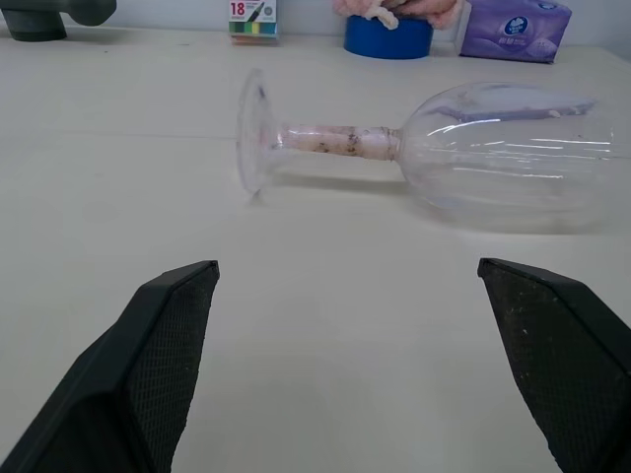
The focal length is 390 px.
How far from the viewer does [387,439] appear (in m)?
0.11

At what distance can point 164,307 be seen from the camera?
69 millimetres

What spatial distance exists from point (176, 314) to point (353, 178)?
7.14 inches

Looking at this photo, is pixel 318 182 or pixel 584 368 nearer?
pixel 584 368

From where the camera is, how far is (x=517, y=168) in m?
0.20

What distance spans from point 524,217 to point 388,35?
38.3cm

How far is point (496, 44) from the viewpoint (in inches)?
20.64

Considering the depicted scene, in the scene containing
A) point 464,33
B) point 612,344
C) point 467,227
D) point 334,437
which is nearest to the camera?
point 612,344

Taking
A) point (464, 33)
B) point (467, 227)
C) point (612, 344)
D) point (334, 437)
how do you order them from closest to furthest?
point (612, 344)
point (334, 437)
point (467, 227)
point (464, 33)

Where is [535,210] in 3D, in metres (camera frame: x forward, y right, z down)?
(0.208, 0.123, -0.015)

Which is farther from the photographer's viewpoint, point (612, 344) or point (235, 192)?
point (235, 192)

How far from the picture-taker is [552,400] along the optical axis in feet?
0.24

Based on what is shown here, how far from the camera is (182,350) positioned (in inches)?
2.96

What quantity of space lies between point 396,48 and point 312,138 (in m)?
0.37

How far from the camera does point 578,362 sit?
0.07 meters

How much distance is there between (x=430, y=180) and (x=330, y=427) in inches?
5.66

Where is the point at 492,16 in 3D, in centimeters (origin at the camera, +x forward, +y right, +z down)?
(50.9, 24.3, -29.7)

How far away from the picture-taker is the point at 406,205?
0.22m

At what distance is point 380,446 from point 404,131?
0.15 m

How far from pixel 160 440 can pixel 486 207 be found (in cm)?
19.7

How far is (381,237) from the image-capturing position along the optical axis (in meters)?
0.19

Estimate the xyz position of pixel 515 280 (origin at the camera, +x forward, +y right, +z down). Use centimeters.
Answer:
(8.7, 4.6, 1.0)

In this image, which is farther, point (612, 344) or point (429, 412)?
point (429, 412)
